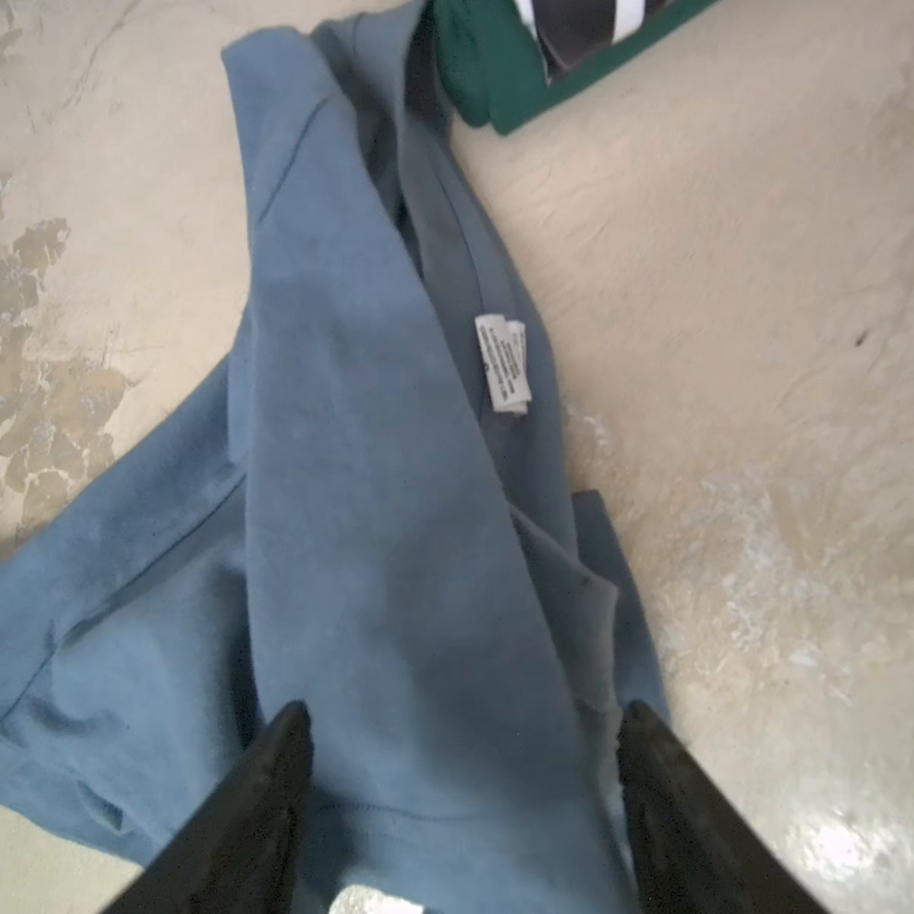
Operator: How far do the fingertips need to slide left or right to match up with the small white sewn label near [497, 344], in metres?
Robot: right 0.011
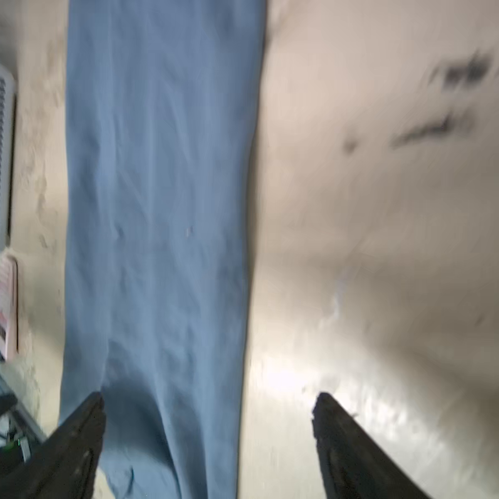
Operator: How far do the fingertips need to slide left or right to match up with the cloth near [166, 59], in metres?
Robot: left 0.026
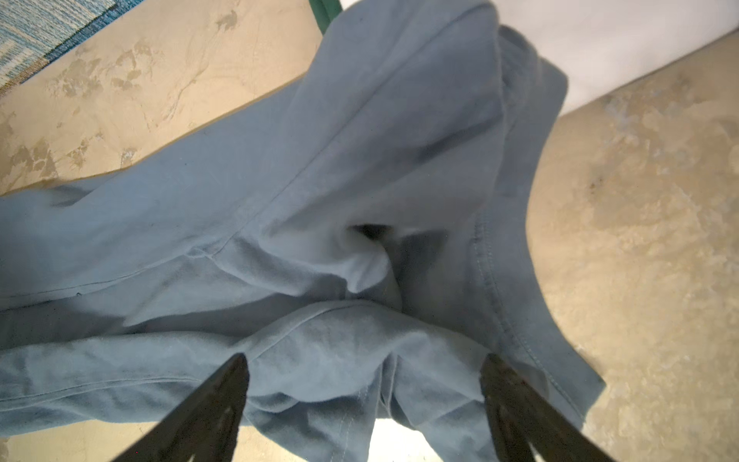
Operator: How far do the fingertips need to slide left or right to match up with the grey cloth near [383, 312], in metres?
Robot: right 0.012
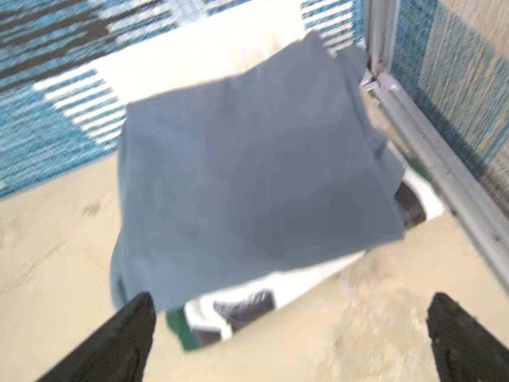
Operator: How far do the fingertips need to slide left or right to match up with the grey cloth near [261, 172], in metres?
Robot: left 0.023
